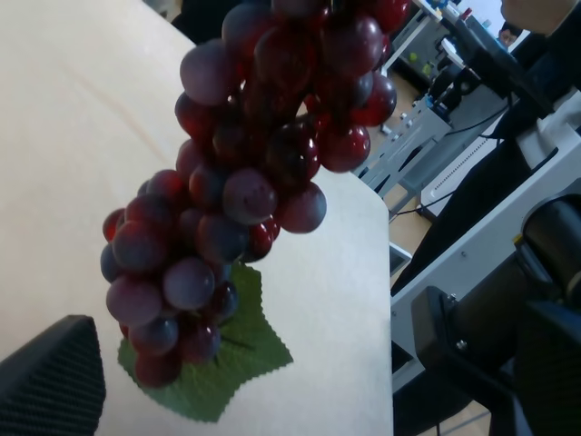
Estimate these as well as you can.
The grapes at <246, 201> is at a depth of 165 mm.
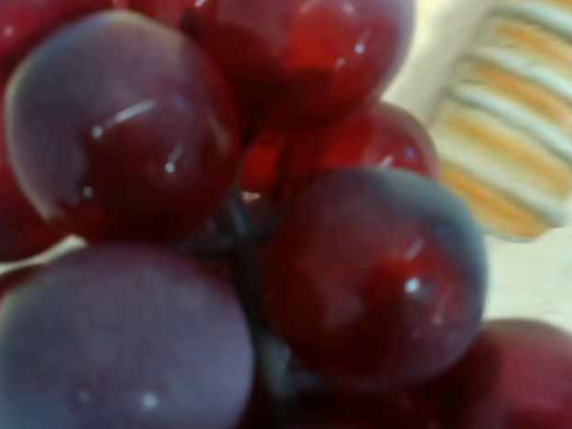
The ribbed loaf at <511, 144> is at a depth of 188 mm.
